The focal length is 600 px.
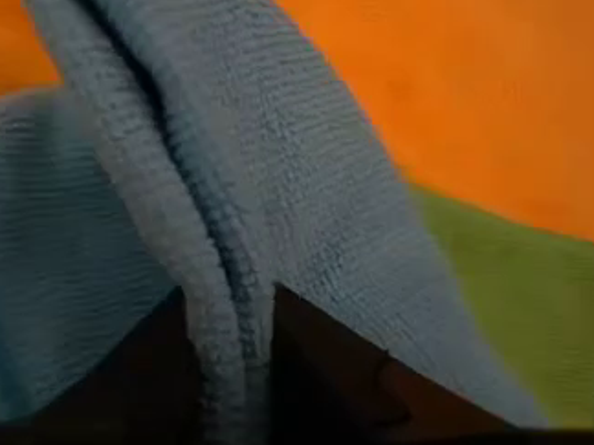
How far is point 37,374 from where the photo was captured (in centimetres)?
10.5

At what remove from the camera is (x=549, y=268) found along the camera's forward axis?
0.177m

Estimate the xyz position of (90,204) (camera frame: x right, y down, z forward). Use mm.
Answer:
(-40, -4, 111)

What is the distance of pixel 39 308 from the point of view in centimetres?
10.7

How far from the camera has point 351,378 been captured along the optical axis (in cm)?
7.1

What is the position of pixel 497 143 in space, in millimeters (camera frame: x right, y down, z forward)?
(64, -26, 209)

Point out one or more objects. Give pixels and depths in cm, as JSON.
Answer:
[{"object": "blue towel", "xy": [200, 206], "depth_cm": 8.8}]

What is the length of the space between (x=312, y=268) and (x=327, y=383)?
45 mm

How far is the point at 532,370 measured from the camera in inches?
6.44

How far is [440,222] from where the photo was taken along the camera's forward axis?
16.6 cm

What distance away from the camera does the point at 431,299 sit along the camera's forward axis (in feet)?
0.435

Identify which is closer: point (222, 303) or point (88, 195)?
point (222, 303)

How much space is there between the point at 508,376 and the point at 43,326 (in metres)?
0.098

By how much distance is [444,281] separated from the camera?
137 millimetres

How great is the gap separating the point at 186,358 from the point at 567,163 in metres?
0.184

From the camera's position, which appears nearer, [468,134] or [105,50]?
[105,50]

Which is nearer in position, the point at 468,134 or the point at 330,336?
the point at 330,336
